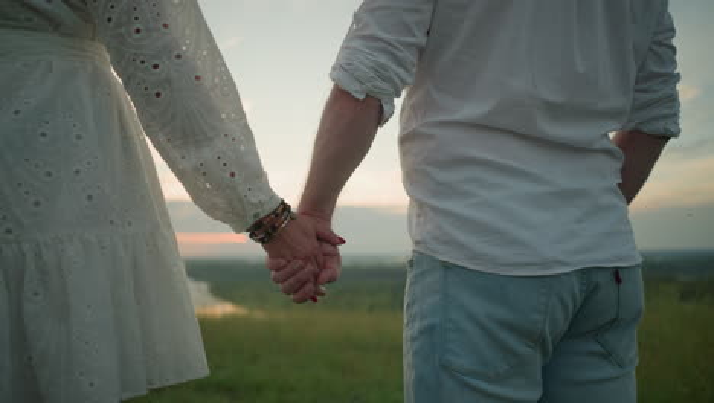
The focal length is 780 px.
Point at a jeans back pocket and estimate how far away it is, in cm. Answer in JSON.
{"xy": [490, 321], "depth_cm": 118.7}
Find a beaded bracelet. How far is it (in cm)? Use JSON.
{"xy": [272, 223], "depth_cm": 131.7}
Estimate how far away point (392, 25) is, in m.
1.264
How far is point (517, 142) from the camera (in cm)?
123.6
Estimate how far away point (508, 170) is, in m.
1.218
